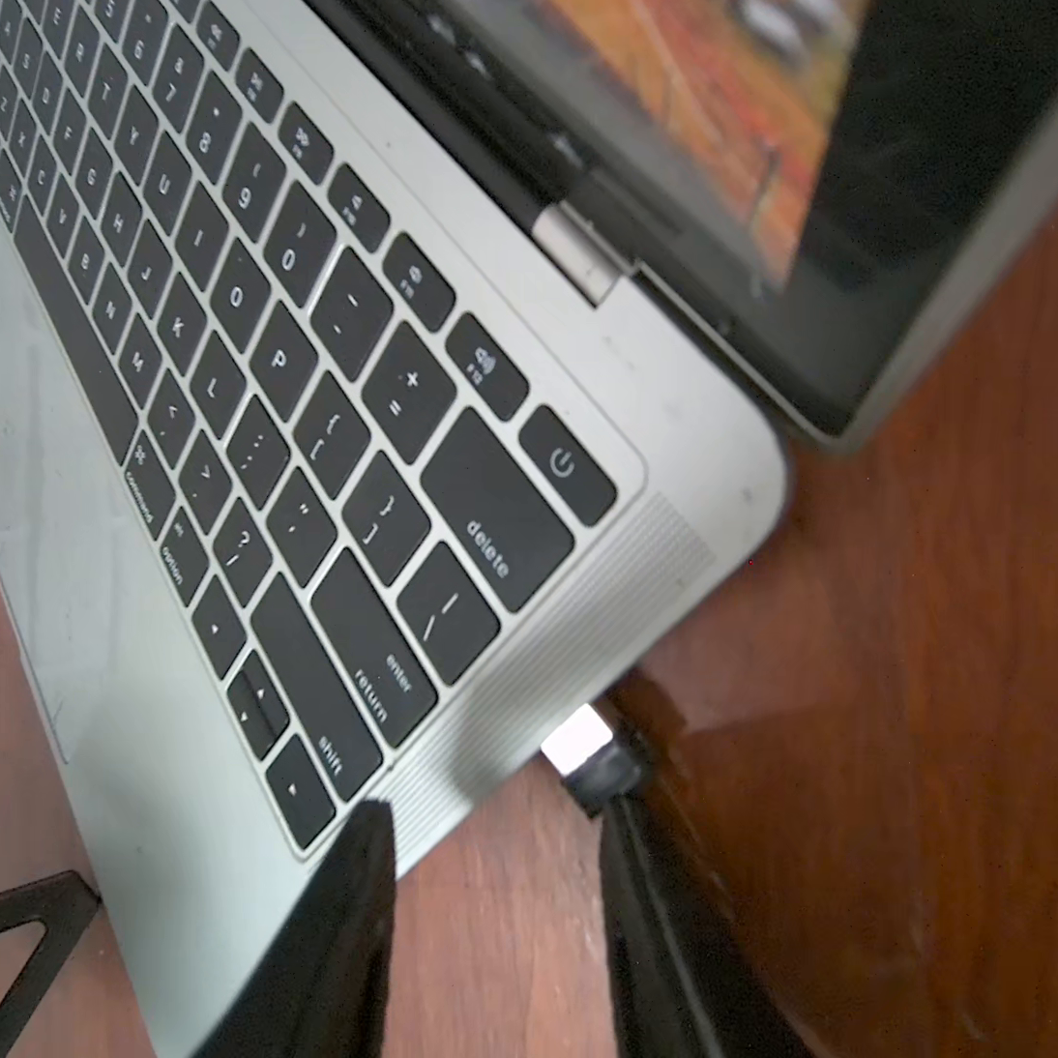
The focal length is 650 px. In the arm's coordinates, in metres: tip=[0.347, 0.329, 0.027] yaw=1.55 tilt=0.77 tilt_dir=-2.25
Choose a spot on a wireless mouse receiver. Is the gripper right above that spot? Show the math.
Wireless mouse receiver: at (589, 745)
Going straight down, the gripper lands at: (561, 808)
Offset right in the image ≈ 0.007 m
Offset up in the image ≈ 0.012 m
Image right, in the arm's axes = (cos(yaw), sin(yaw)) = (cos(1.55), sin(1.55)) = (0.021, 1.000)
Image up, in the arm's axes = (-sin(yaw), cos(yaw)) = (-1.000, 0.021)
Move = offset right × image right + offset up × image up = 0.007 × (0.021, 1.000) + 0.012 × (-1.000, 0.021) = (-0.012, 0.007) m
Goal = tip + move = (0.347, 0.329) + (-0.012, 0.007) = (0.335, 0.336) m
Length of the move = √((-0.012)² + 0.007²) = 0.014 m
Lined up (within 0.02 m)? 0.014 < 0.02, so yes
